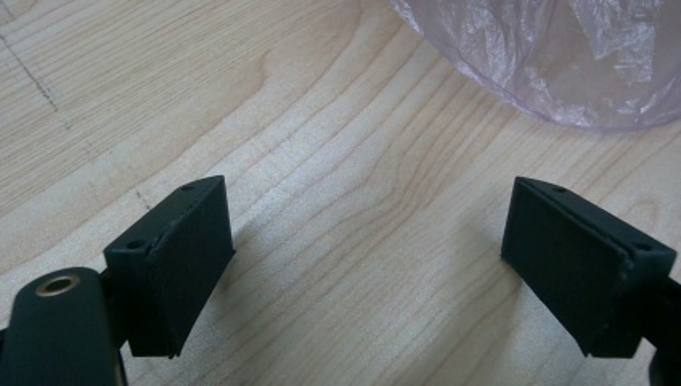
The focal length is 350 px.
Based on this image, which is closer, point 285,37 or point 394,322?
point 394,322

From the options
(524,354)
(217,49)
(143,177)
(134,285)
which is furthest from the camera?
(217,49)

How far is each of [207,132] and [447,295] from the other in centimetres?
9.3

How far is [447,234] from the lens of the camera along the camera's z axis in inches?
4.12

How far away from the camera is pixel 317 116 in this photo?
0.405 feet

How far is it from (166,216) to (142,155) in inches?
2.32

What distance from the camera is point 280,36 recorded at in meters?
0.141

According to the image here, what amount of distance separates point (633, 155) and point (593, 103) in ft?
0.075

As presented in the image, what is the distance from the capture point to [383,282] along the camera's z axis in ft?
0.323

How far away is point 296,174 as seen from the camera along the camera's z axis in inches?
4.47

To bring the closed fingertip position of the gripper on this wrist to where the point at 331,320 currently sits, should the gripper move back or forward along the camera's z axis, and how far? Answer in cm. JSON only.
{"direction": "back", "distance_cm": 1.8}

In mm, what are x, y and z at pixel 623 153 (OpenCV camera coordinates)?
(96, -13, 117)

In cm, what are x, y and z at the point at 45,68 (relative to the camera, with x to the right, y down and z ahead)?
(-11.4, -4.8, 13.3)

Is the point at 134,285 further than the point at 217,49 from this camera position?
No

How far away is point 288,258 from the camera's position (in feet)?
0.333

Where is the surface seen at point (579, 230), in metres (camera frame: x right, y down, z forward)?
(0.047, 0.007, 0.068)

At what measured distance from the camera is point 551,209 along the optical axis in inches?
2.93

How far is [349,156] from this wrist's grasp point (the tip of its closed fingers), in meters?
0.016

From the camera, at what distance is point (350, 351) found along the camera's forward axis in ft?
0.297

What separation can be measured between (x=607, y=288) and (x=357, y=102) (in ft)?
0.301

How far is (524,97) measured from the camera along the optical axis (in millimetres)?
127

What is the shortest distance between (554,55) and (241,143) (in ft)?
0.401

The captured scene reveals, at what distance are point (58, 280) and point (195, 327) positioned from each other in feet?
0.129

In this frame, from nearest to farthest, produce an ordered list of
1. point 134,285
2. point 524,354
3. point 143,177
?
point 134,285 → point 524,354 → point 143,177

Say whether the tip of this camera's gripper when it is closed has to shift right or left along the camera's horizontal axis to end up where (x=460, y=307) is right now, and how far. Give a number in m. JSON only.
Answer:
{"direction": "right", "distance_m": 0.023}

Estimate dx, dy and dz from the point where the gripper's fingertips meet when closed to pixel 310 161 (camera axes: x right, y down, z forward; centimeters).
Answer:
(-2.0, -1.2, 0.4)

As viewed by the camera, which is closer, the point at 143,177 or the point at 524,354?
the point at 524,354
